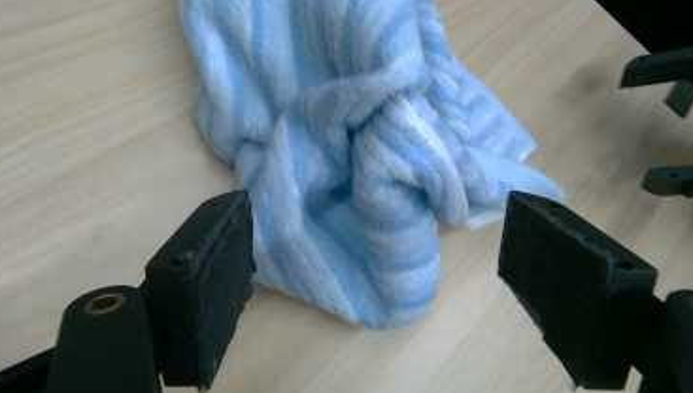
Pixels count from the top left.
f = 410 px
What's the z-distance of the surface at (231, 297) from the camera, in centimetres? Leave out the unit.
8.4
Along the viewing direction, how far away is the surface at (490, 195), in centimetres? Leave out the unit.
18.1
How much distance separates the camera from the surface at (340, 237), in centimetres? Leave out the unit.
18.9
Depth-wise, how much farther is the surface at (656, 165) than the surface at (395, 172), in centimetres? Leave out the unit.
16.3
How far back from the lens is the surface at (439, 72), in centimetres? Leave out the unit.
20.9
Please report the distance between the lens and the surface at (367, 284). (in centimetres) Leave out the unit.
18.2
